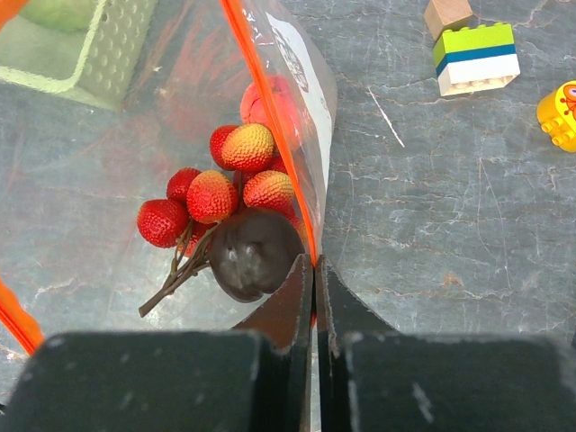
**Question:** Along the viewing direction, how far away is the spot at (414, 108)? Round it. Reply in plain English.
**Answer:** Its depth is about 37 cm.

**Question:** What's the depth to the spot at (40, 102)? Round it. Reply in plain English.
**Answer:** The spot at (40, 102) sits about 40 cm away.

**Question:** Checking: how far is the spot at (452, 202) from my camera right now? Round it. Reply in plain English.
**Answer:** Roughly 36 cm from the viewpoint.

**Question:** Quick sanity check: the spot at (494, 68) more than 10 cm out from the camera? (yes/no)
**Answer:** yes

**Question:** What's the spatial distance between the spot at (40, 102) and the spot at (94, 219)? Round it. Reply in plain English.
**Answer:** Roughly 13 cm.

